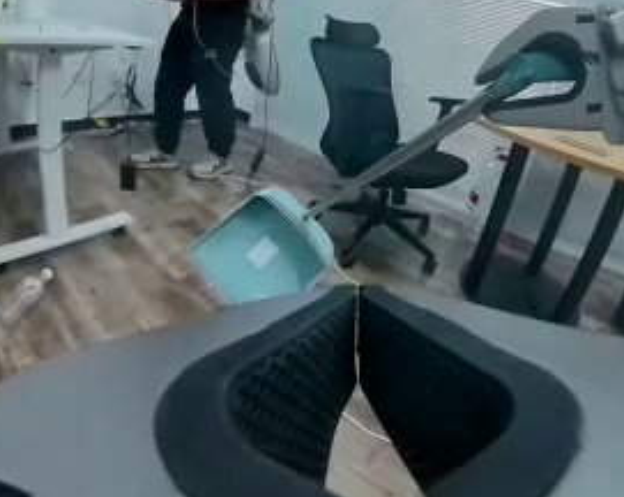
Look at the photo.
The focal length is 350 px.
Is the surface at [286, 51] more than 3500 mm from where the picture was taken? no
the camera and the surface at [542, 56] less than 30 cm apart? yes
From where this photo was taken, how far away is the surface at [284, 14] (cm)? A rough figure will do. Close to 230 cm.
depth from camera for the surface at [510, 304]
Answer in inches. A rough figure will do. Around 55 in.
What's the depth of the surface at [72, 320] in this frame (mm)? Approximately 1015 mm.
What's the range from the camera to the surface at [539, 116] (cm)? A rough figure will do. It's roughly 22 cm from the lens.
